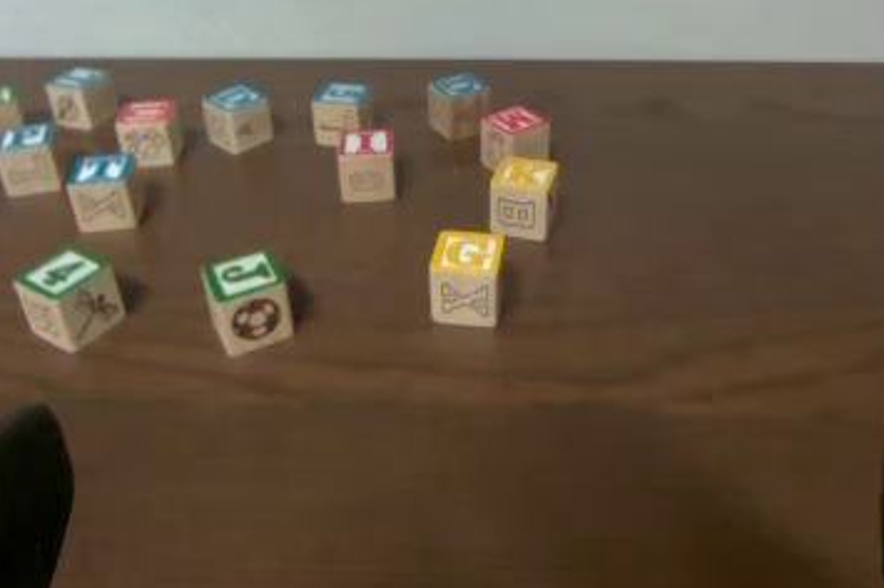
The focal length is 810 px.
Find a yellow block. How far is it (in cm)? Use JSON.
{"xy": [464, 247], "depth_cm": 35.8}
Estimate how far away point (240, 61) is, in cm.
62.5
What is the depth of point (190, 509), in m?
0.281
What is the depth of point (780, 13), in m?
0.593
